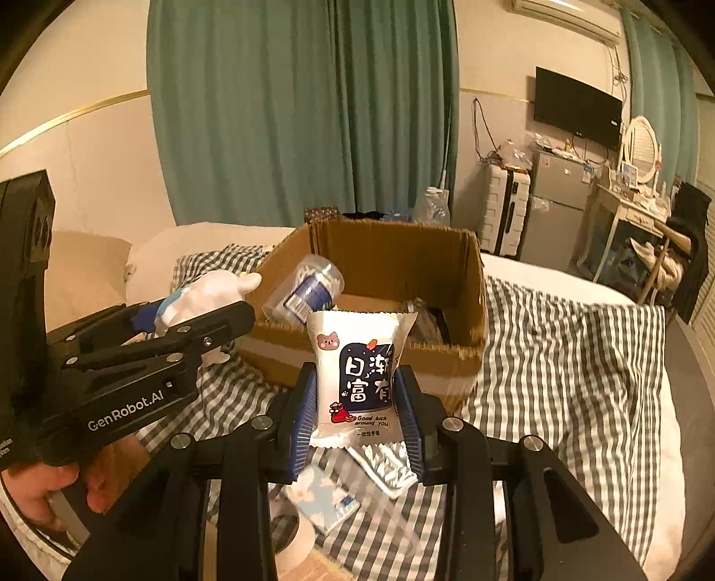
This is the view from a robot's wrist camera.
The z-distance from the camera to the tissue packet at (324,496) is 9.1 inches.
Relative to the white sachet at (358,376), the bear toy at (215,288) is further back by 1.2 inches.
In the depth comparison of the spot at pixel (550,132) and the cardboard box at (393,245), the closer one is the cardboard box at (393,245).
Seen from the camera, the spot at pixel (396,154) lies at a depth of 75.9 inches.
